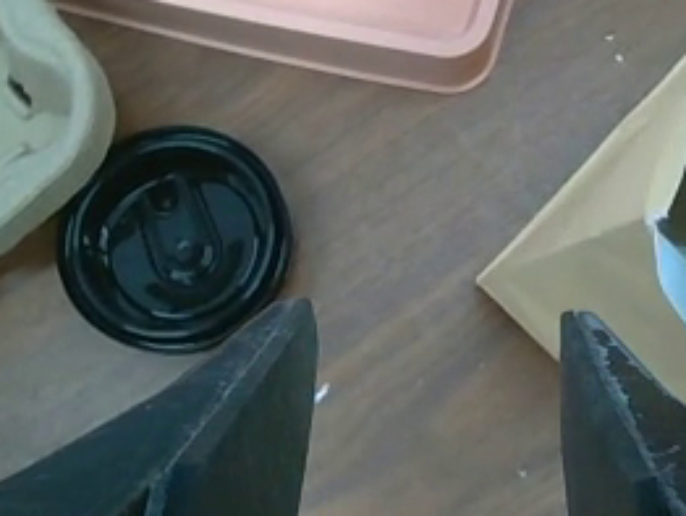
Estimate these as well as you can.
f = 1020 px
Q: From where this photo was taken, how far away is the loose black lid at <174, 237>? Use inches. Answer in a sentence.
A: From where the picture was taken, the loose black lid at <174, 237> is about 16.8 inches away.
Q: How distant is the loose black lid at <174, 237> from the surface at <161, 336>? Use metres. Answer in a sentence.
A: The Euclidean distance from the surface at <161, 336> to the loose black lid at <174, 237> measures 0.043 metres.
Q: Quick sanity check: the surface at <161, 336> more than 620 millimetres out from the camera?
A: no
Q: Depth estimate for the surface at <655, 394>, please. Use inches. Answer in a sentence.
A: From where the picture was taken, the surface at <655, 394> is about 4.2 inches away.
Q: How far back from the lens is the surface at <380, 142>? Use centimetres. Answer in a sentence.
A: In camera coordinates, the surface at <380, 142> has a depth of 44.4 centimetres.
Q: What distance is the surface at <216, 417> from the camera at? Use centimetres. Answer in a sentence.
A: The surface at <216, 417> is at a depth of 10.3 centimetres.
